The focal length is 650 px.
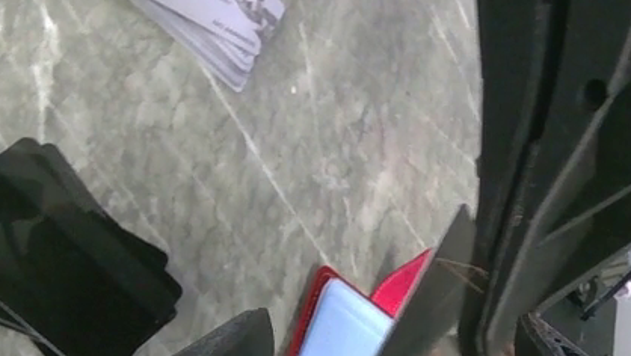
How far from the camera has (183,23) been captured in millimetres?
336

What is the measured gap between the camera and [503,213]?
184mm

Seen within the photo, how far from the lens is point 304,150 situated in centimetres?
36.9

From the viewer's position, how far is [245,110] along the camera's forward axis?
35.1cm

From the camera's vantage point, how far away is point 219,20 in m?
0.348

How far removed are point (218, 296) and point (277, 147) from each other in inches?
3.62

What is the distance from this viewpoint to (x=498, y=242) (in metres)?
0.181

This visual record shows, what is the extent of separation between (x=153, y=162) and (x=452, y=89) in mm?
265

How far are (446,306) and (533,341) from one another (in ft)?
0.142

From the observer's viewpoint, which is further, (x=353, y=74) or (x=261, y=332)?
(x=353, y=74)

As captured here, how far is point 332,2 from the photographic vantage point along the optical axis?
0.428m

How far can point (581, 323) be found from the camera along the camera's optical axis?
0.520 meters

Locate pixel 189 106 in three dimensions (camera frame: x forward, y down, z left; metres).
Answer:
(0.328, -0.033, 0.058)

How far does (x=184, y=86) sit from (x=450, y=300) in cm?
20.6

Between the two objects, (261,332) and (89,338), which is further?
(89,338)

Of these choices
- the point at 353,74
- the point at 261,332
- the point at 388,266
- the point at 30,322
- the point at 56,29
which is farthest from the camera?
the point at 353,74

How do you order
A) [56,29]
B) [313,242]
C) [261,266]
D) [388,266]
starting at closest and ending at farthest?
[56,29], [261,266], [313,242], [388,266]

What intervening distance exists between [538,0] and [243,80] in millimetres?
195

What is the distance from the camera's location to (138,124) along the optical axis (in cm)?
30.6

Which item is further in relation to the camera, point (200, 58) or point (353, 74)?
point (353, 74)

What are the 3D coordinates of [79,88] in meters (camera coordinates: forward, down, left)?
(0.293, -0.036, 0.096)

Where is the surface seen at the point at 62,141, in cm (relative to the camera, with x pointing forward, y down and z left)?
(28.1, -1.4, 9.9)

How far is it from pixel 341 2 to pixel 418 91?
81 mm
